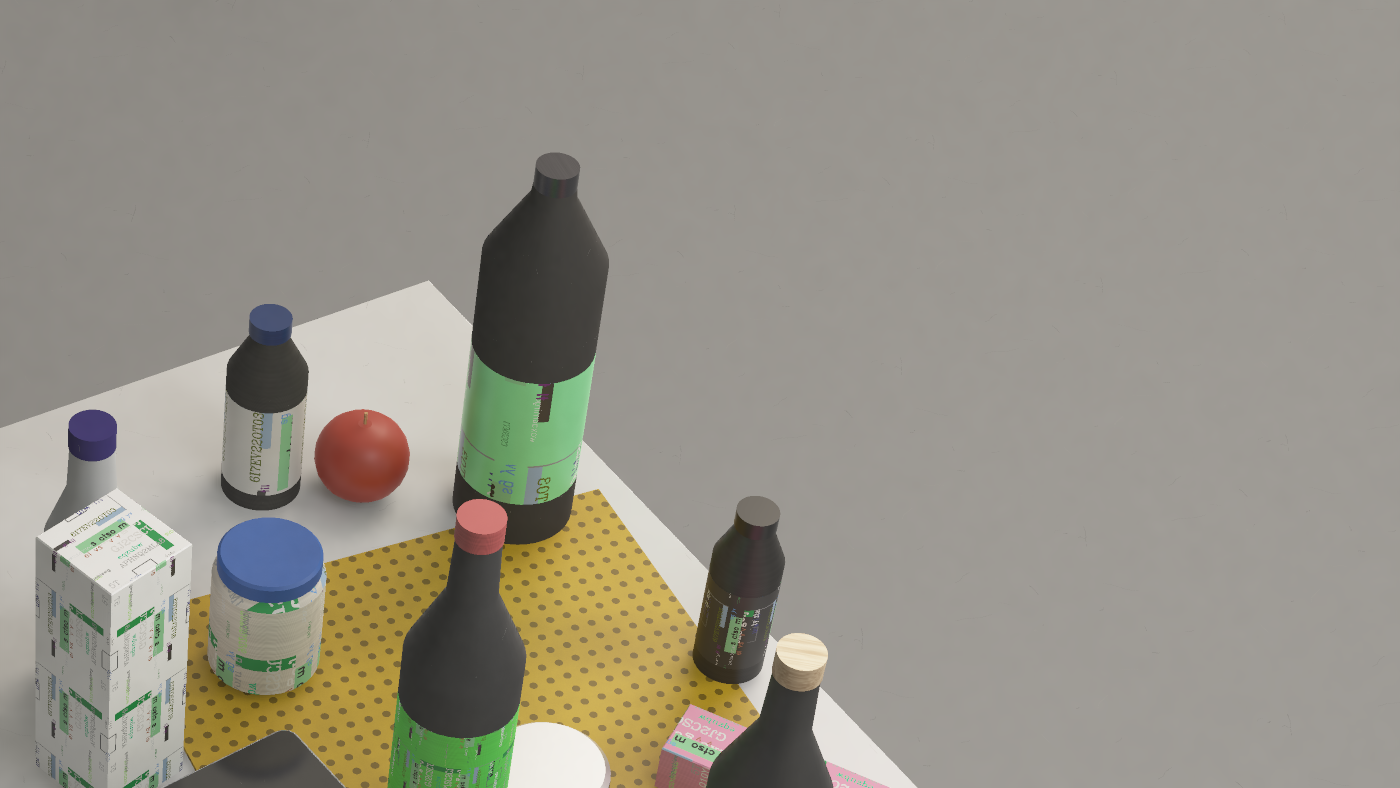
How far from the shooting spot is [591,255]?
6.853 feet

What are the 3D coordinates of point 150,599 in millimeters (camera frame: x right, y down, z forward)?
(-337, 126, 1888)

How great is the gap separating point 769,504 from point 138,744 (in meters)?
0.449

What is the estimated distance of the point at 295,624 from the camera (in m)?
2.041

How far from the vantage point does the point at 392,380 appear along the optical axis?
7.709 ft

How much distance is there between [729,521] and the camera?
3.467m

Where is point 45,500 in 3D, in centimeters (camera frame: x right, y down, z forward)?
(-46.8, 7.6, 220.0)

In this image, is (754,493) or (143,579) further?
(754,493)

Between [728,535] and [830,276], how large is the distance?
5.776ft

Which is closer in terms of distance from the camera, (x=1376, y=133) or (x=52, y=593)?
(x=52, y=593)

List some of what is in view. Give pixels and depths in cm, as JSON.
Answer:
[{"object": "box", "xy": [111, 647], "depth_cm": 188.1}]

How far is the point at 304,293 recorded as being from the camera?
144.25 inches

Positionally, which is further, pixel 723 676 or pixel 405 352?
pixel 405 352

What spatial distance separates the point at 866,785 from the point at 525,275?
411 millimetres

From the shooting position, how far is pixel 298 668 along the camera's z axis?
2073 mm

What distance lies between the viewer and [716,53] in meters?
4.164

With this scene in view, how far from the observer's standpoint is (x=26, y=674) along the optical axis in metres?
2.072

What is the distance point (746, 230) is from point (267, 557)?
6.230 feet
